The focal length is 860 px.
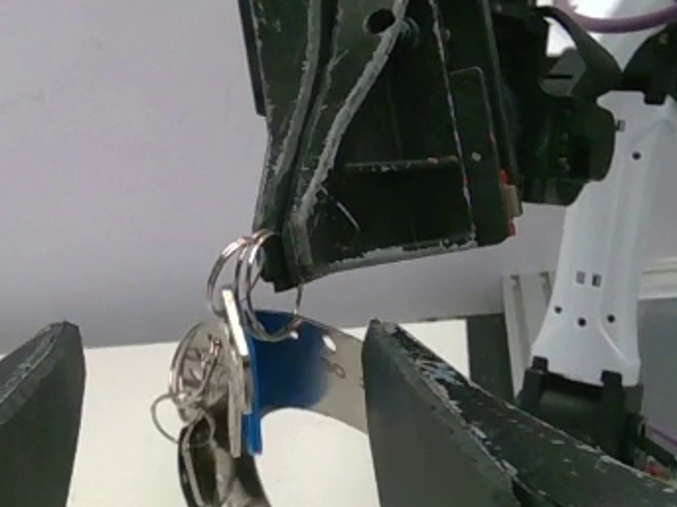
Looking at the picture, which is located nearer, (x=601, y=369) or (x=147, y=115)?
(x=601, y=369)

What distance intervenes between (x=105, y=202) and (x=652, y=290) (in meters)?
0.567

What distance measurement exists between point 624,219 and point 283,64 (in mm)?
391

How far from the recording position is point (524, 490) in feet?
0.265

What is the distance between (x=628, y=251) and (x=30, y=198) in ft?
2.075

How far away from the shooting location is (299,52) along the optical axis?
0.230m

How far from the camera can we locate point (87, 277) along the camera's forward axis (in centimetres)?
97.6

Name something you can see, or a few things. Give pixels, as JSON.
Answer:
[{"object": "black-capped key", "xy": [200, 482]}, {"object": "blue-capped key", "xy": [289, 367]}]

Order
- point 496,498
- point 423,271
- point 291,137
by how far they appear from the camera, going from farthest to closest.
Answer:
point 423,271 → point 291,137 → point 496,498

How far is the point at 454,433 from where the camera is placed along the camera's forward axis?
0.315 feet

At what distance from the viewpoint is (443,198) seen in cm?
23.7

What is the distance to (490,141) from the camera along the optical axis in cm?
23.9

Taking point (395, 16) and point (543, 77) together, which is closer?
point (395, 16)

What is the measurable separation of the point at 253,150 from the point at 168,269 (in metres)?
0.186

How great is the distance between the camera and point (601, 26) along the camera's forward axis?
17.05 inches

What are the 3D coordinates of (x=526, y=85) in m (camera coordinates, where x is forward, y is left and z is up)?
(0.343, -0.072, 0.066)

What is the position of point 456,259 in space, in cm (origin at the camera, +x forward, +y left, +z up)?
(92.4, -12.1, -0.6)

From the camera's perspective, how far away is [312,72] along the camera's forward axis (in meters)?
0.220
